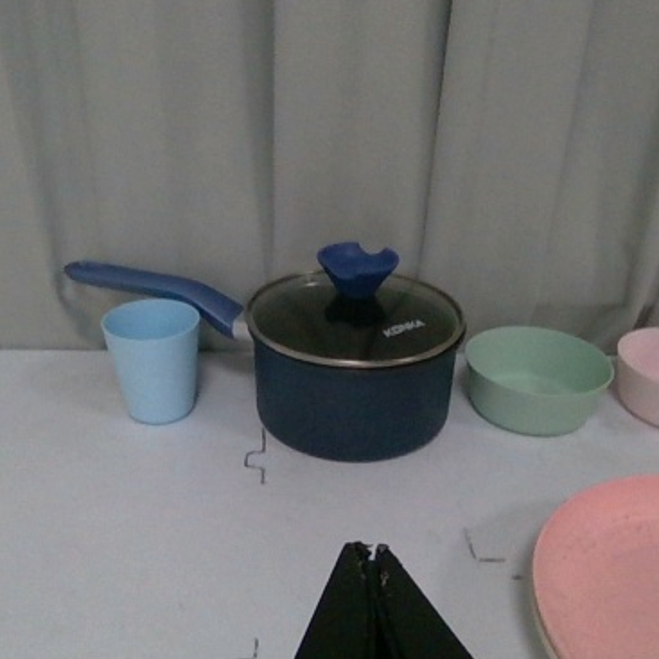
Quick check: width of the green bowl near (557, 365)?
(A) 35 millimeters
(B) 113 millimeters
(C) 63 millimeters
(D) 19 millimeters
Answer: B
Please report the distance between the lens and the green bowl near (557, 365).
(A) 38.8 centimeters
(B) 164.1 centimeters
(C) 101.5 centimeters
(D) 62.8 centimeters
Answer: D
